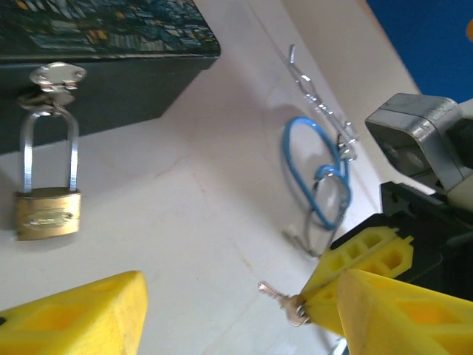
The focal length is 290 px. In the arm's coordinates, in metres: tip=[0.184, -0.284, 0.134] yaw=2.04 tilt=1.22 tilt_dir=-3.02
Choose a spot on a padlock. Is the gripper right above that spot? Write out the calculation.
Padlock: at (48, 211)
Spot straight below the gripper: (104, 325)
Offset right in the picture ≈ -0.051 m
Offset up in the picture ≈ 0.048 m
Picture right, in the arm's axes = (cos(yaw), sin(yaw)) = (cos(2.04), sin(2.04)) = (-0.452, 0.892)
Picture up, in the arm's axes = (-sin(yaw), cos(yaw)) = (-0.892, -0.452)
Move = offset right × picture right + offset up × picture up = -0.051 × (-0.452, 0.892) + 0.048 × (-0.892, -0.452) = (-0.020, -0.067) m
Target = tip + move = (0.184, -0.284) + (-0.020, -0.067) = (0.164, -0.351) m
Distance to move = √((-0.020)² + (-0.067)²) = 0.070 m
Lined up (within 0.02 m)? 0.070 ≥ 0.02, so no
